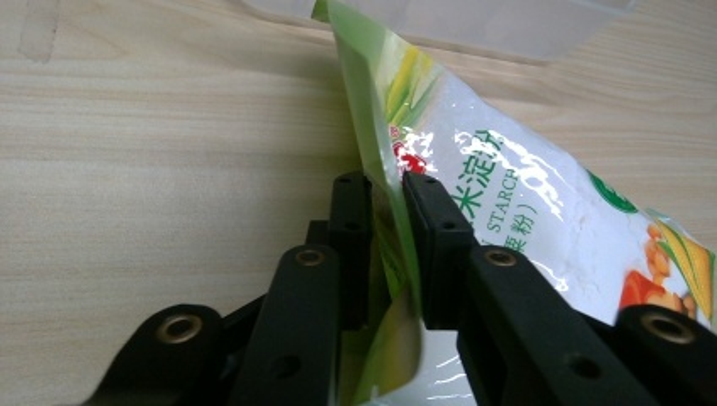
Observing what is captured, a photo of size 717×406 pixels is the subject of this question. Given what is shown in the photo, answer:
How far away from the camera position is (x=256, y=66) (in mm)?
160

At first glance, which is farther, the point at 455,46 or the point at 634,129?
the point at 634,129

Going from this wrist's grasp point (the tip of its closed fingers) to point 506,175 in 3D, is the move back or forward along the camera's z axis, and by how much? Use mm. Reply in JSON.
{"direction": "forward", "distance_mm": 23}

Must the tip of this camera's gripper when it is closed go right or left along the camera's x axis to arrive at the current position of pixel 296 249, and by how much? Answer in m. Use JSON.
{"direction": "left", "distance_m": 0.024}

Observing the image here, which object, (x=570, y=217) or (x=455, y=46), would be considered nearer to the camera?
(x=570, y=217)

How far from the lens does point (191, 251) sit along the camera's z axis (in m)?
0.12

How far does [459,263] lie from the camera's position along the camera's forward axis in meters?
0.08

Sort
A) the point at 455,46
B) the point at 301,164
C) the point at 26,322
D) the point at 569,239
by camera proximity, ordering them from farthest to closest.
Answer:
1. the point at 455,46
2. the point at 301,164
3. the point at 569,239
4. the point at 26,322

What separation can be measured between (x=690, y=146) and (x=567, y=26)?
164mm

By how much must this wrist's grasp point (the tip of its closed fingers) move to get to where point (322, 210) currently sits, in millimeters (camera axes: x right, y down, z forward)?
(-24, -3, 33)

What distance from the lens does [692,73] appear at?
1.078 feet

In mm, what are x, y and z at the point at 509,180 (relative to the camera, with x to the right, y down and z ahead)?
(57, -8, 135)

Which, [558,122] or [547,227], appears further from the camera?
[558,122]

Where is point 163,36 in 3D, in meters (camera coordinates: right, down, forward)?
(-0.079, -0.068, 0.149)

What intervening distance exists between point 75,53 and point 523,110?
8.64 inches

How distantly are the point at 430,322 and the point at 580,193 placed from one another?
89 mm

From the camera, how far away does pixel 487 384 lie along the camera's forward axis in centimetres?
6.7

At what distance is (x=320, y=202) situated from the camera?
147 millimetres

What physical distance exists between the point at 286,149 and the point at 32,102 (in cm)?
8.6

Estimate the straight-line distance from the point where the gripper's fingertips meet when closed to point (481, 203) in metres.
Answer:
0.04

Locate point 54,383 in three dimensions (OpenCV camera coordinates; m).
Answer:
(-0.082, 0.049, 0.099)

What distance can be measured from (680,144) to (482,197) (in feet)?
0.80

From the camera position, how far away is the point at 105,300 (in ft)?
0.36

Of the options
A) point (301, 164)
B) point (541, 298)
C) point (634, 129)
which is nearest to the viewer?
point (541, 298)

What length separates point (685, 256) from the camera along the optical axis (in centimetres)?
13.9

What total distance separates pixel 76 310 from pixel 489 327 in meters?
0.11

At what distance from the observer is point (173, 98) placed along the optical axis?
0.461ft
